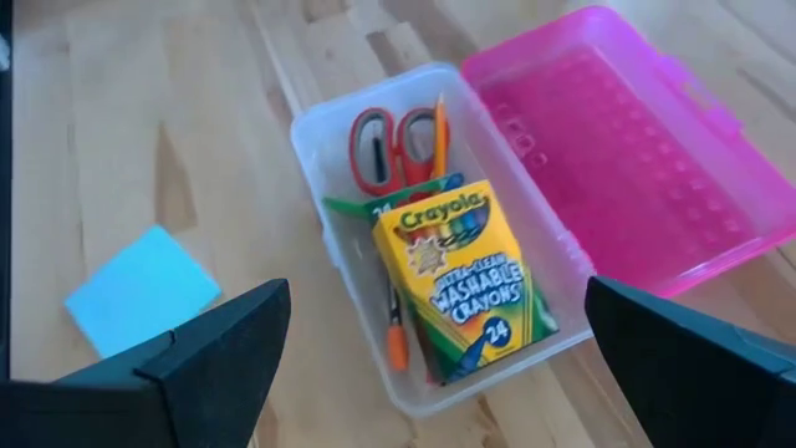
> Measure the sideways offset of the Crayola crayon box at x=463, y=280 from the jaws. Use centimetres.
right by 2.1
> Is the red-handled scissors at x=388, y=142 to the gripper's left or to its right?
left
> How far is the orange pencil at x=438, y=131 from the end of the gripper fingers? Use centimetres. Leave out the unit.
19.5
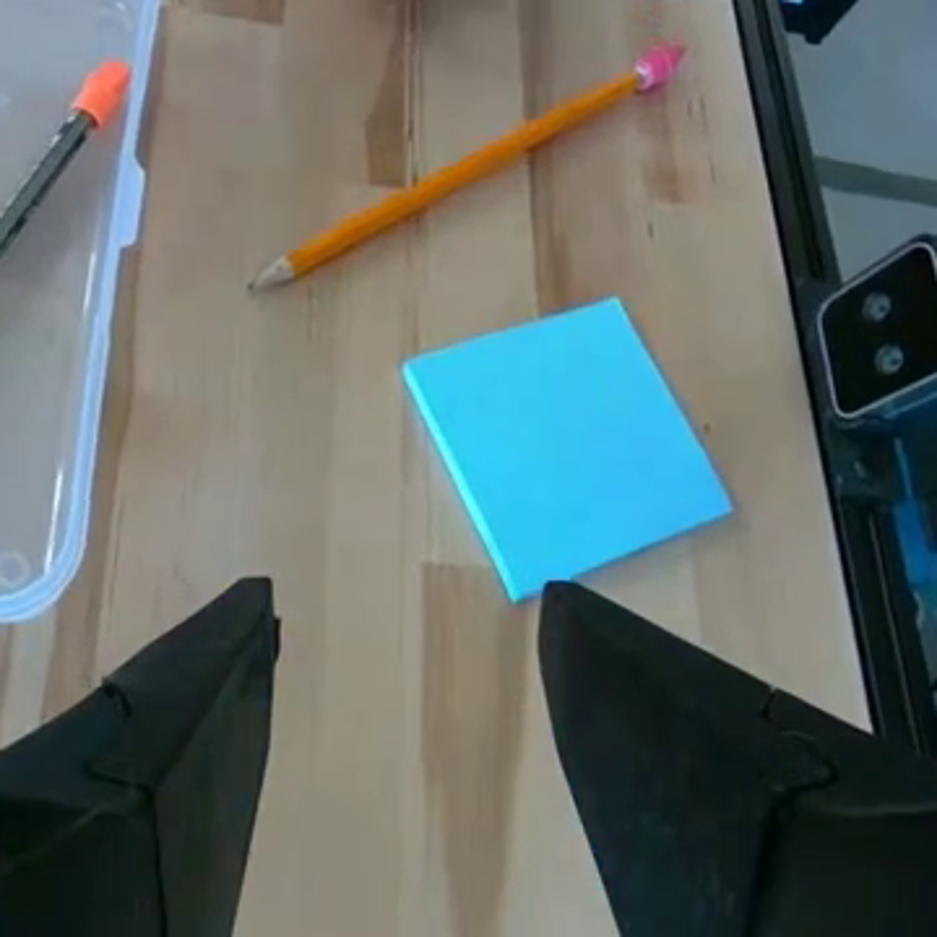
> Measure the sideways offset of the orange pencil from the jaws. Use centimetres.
right by 2.5
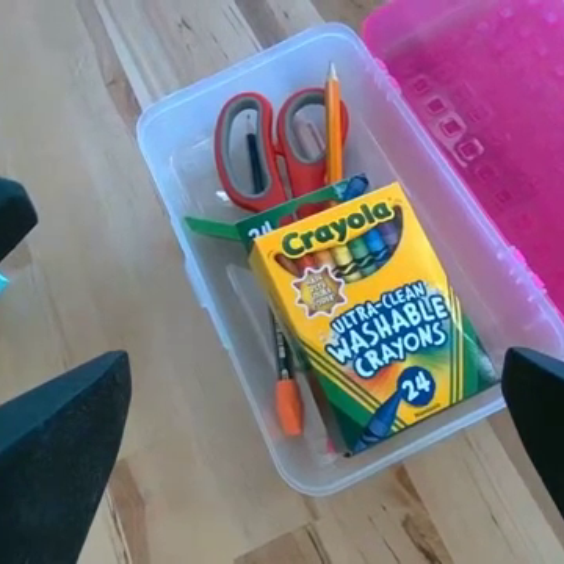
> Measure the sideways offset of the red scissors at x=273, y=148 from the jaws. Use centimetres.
left by 1.1
